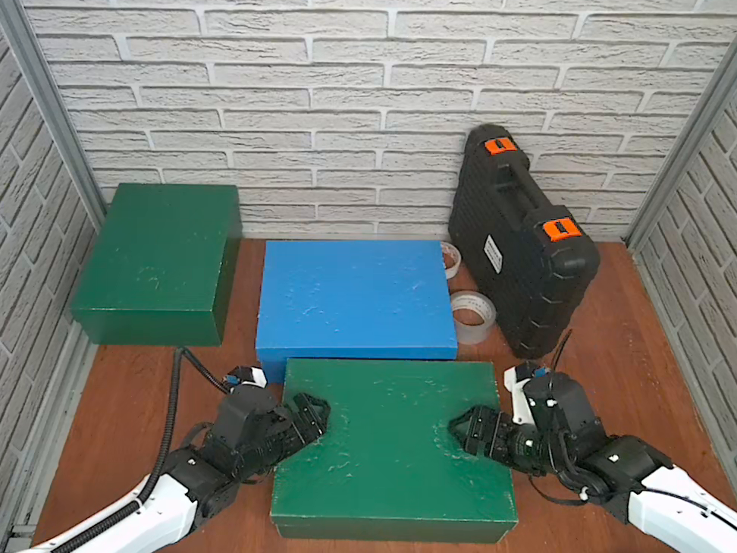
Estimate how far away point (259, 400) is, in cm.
67.4
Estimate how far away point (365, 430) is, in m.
0.82
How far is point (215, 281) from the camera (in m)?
1.00
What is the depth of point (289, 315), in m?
0.96
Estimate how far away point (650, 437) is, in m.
0.94
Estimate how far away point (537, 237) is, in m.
0.86
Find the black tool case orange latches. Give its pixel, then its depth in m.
(496, 201), 0.984 m
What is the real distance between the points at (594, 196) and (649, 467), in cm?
76.8
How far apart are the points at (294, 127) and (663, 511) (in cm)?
85.4
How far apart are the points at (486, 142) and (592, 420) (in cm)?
56.1
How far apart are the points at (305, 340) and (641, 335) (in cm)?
66.8
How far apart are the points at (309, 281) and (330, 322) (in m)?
0.10
